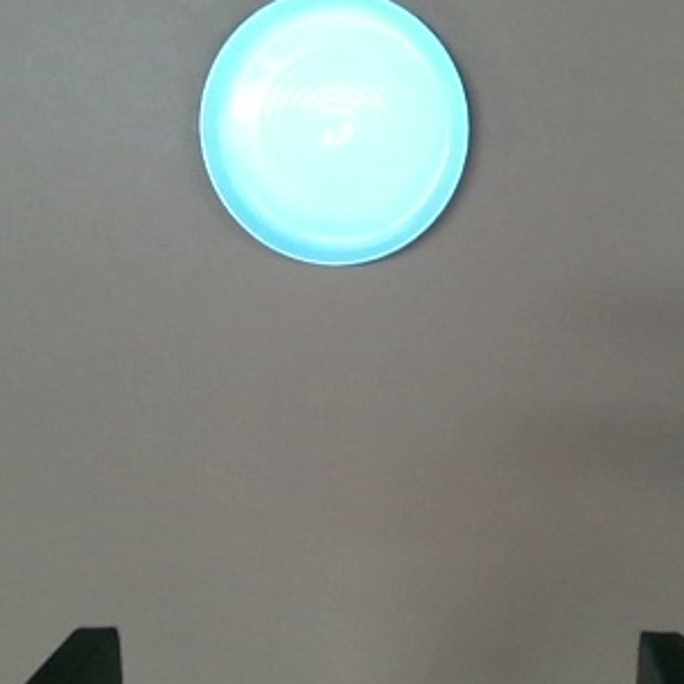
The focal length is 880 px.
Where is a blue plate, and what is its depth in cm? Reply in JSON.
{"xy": [332, 102], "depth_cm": 60.0}
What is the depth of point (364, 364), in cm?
64.3
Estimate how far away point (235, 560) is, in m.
0.678
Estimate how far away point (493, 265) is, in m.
0.625
